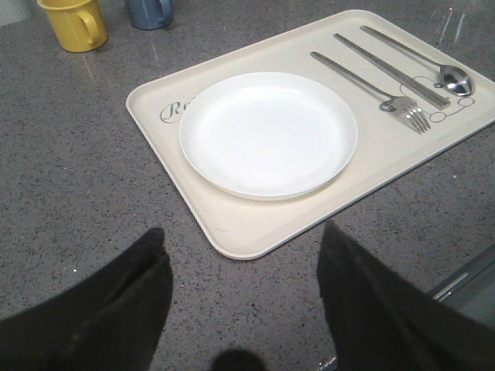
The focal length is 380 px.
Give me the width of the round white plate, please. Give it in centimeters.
18.0 cm.
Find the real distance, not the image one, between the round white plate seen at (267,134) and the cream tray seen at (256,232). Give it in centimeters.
12.1 cm.
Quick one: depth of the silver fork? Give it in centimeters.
42.9 cm.
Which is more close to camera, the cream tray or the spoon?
The cream tray.
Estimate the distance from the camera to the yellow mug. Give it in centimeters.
48.9 cm.
